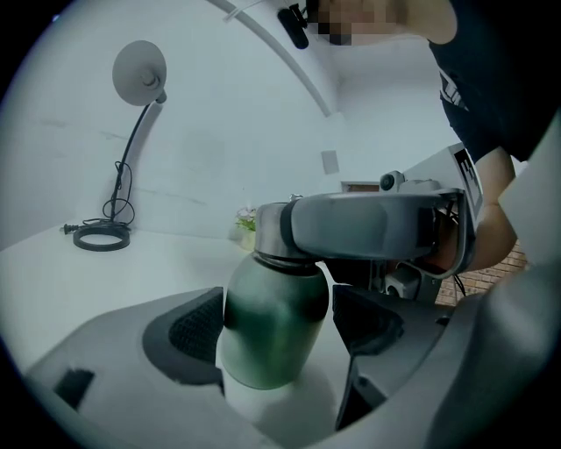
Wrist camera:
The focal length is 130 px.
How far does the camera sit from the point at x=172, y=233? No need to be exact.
From where the picture was taken, the point at x=172, y=233 is about 41 centimeters away.
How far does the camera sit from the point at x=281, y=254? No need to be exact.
From where the picture was taken, the point at x=281, y=254 is about 7 centimeters away.
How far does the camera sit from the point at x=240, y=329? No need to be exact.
From where the picture was taken, the point at x=240, y=329 is about 8 centimeters away.
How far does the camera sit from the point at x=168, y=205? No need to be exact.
From where the picture was taken, the point at x=168, y=205 is about 39 centimeters away.
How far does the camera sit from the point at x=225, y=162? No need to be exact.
From where the picture was taken, the point at x=225, y=162 is about 53 centimeters away.
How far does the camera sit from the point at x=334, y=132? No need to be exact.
From where the picture was taken, the point at x=334, y=132 is about 114 centimeters away.
